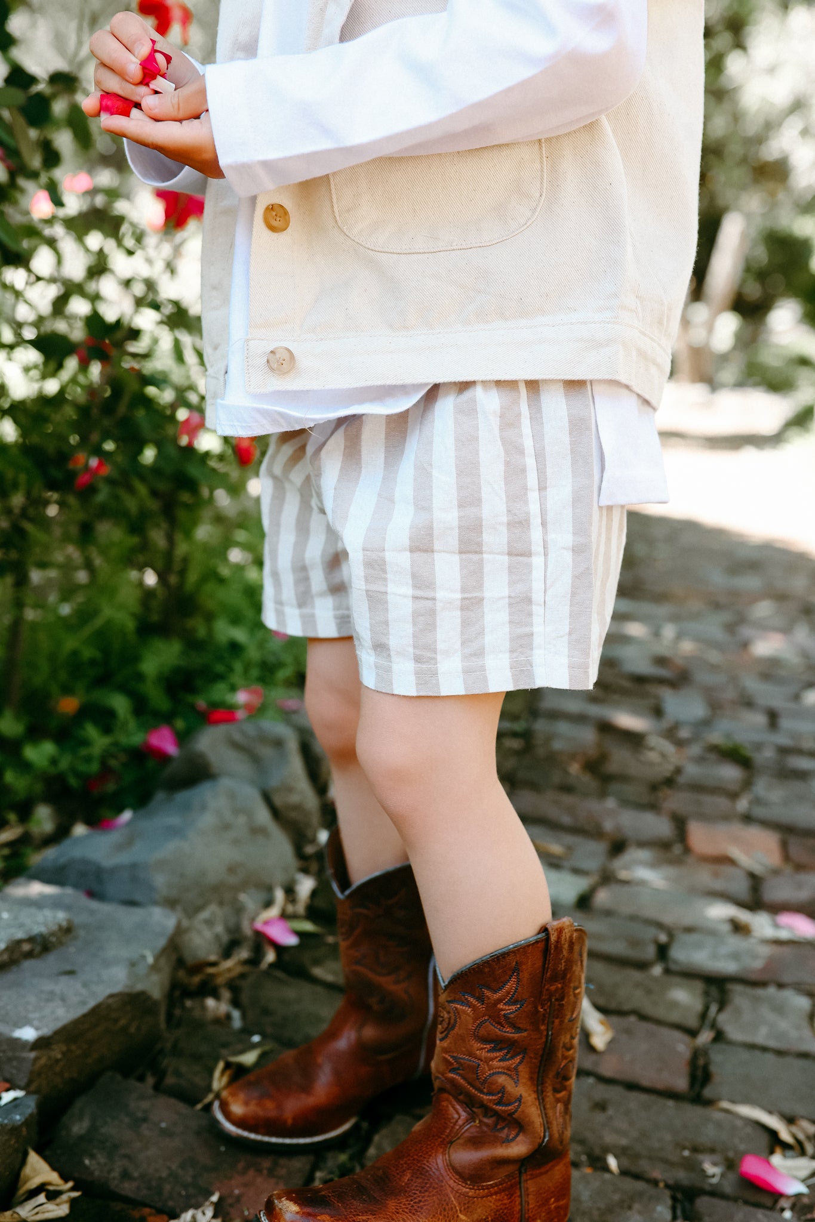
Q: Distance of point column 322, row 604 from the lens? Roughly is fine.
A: 925 millimeters
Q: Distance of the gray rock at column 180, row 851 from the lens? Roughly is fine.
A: 1164 millimeters
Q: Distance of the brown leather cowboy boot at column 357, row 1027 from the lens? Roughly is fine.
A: 977 millimeters
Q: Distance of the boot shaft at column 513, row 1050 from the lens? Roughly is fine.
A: 849 millimeters
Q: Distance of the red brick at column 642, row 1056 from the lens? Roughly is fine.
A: 1080 millimeters
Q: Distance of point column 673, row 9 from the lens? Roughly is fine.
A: 796 millimeters
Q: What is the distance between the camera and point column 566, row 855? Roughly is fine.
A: 1378 millimeters
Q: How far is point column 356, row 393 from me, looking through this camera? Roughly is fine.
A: 801 millimeters
